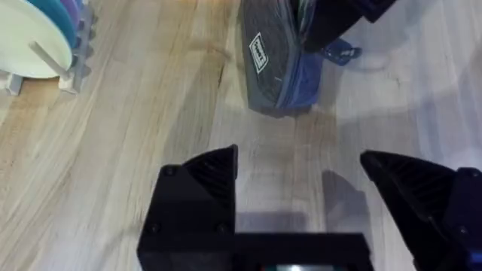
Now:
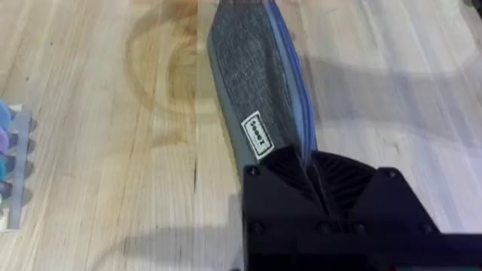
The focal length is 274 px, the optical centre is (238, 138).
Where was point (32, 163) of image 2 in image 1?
[92, 48]
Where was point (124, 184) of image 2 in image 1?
[163, 74]
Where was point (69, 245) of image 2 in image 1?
[116, 111]
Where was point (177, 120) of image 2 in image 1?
[211, 32]
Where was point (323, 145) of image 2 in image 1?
[333, 70]
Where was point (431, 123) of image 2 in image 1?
[435, 67]
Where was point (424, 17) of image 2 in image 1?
out of view
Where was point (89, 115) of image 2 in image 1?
[139, 18]
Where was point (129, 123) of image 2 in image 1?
[171, 29]
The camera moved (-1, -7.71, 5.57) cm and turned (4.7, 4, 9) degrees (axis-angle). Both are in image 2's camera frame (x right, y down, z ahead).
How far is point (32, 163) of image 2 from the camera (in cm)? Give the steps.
In image 1: (92, 48)
Lens distortion: small
Without the rotation = (92, 48) rotated by (-4.7, -4, -9) degrees = (59, 95)
Shift in y = 95 - 163 = -68 px
Pixels from centre = 95 - 138 = -43 px
Depth = (focal length * move down - pixels from centre * move ahead) / shift = (274 * (-7.71) - (-43) * 5.57) / (-68) = (-2112.54 - (-239.51)) / (-68) = -1873.03 / (-68) = 27.5 cm
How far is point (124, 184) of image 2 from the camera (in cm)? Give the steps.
In image 1: (163, 74)
Lens distortion: small
Without the rotation = (163, 74) rotated by (-4.7, -4, -9) degrees = (136, 110)
Shift in y = 110 - 184 = -74 px
Pixels from centre = 110 - 138 = -28 px
Depth = (focal length * move down - pixels from centre * move ahead) / shift = (274 * (-7.71) - (-28) * 5.57) / (-74) = (-2112.54 - (-155.96)) / (-74) = -1956.58 / (-74) = 26.4 cm
